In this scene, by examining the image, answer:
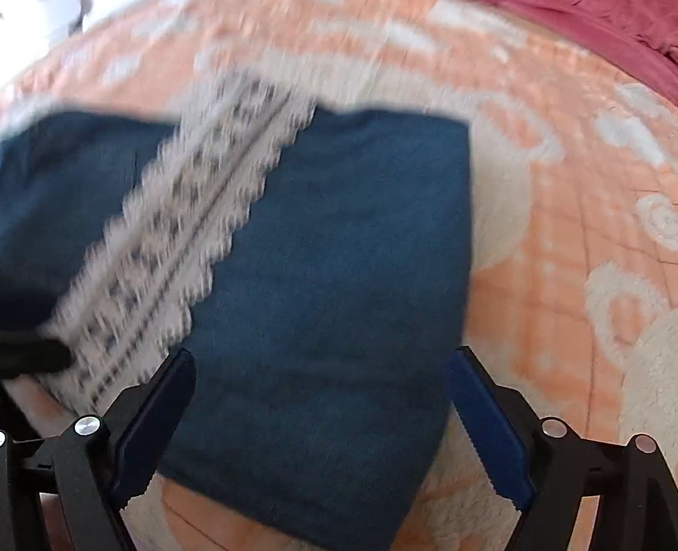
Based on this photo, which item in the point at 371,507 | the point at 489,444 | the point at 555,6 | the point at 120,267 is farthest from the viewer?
the point at 555,6

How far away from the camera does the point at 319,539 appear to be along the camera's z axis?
100 mm

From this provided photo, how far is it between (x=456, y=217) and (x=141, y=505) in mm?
198

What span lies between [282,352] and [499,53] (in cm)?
42.5

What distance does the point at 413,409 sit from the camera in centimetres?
12.5

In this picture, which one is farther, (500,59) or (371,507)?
(500,59)

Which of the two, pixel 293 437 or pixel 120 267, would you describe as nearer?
pixel 293 437

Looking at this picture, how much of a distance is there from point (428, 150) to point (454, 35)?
1.048 feet

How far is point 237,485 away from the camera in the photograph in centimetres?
10.9

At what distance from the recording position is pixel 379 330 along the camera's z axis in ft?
0.457

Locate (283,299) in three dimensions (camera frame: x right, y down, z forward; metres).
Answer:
(-0.022, 0.010, 0.143)

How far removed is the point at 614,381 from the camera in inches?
5.30

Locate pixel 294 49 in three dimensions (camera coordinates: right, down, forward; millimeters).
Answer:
(-45, -243, 335)

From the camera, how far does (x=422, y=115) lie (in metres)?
0.205

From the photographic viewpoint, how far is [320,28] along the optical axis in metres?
0.379

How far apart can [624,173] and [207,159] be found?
0.328 m

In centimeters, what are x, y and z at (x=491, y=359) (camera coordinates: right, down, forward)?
(6.7, 3.7, 14.7)

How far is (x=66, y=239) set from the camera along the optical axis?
0.530ft

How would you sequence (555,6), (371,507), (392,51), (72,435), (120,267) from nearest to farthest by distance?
(72,435), (371,507), (120,267), (392,51), (555,6)

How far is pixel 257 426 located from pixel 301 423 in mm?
16

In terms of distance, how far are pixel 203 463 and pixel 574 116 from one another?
40.2 cm

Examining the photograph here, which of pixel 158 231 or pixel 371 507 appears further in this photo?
pixel 158 231

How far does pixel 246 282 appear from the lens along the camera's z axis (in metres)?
0.146
